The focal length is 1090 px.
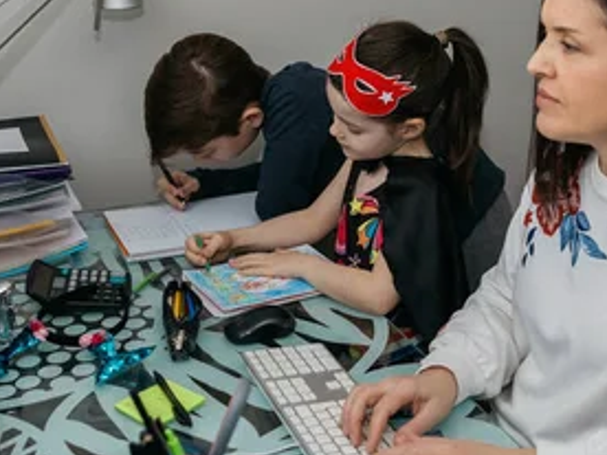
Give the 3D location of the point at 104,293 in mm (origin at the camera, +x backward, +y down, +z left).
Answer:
(-1438, 87, 263)

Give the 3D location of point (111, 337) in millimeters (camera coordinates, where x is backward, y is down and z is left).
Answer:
(-1344, 136, 237)

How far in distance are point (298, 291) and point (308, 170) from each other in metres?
0.42

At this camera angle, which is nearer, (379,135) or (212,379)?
(212,379)

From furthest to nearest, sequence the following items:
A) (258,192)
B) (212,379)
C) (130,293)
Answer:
(258,192), (130,293), (212,379)

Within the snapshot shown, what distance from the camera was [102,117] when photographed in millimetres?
2114

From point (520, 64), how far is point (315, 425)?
4.93 feet

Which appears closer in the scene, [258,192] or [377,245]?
[377,245]

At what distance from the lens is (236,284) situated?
1.49m

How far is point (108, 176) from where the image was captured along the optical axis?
2.17 metres

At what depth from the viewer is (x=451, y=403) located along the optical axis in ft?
3.88

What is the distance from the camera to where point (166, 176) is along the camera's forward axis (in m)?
1.88

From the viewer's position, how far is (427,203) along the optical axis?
4.96 feet

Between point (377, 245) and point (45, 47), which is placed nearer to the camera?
point (377, 245)

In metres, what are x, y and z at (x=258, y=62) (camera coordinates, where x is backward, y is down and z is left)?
(-2.20, -0.33, 0.09)

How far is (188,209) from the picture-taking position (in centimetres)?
185

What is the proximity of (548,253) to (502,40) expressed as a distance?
47.2 inches

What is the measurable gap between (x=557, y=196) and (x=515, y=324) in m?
0.17

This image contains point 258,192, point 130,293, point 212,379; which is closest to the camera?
point 212,379

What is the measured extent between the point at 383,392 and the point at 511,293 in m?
0.31

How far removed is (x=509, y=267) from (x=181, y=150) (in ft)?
2.38

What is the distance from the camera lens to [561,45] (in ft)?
3.62

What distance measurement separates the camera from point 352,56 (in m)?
1.56
